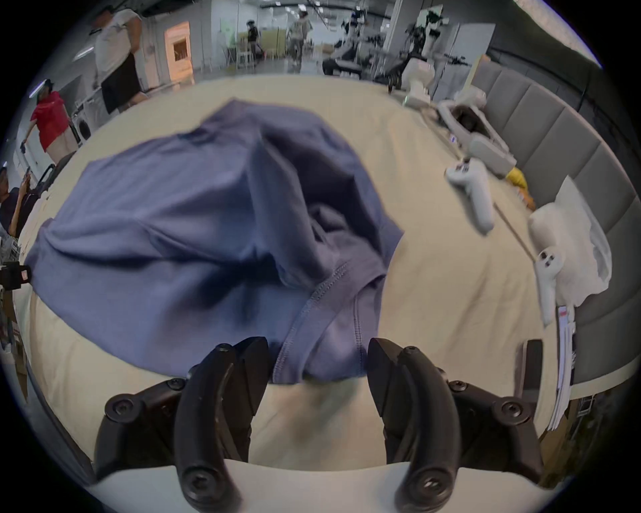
Relative to the camera, the surface at column 406, row 246 sits at a depth of 16 centimetres.
The actual distance between the surface at column 188, row 309 and the surface at column 232, row 318 is close to 5 centimetres.
The distance from the camera to the surface at column 188, row 309 is 16 centimetres.
